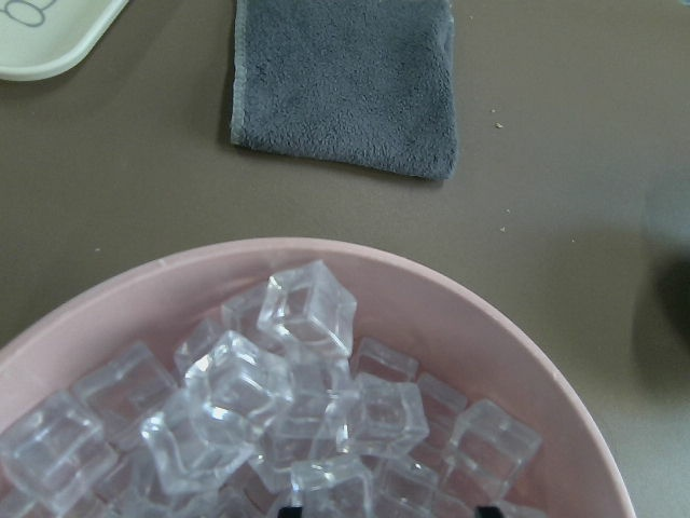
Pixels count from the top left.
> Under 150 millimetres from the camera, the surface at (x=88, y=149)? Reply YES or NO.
NO
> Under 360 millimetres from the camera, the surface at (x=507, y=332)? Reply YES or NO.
YES
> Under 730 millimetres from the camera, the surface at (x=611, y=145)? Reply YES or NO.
YES
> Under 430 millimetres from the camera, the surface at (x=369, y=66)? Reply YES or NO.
YES
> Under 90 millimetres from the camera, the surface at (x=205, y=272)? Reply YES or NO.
NO
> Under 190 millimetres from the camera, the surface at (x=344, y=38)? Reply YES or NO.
NO
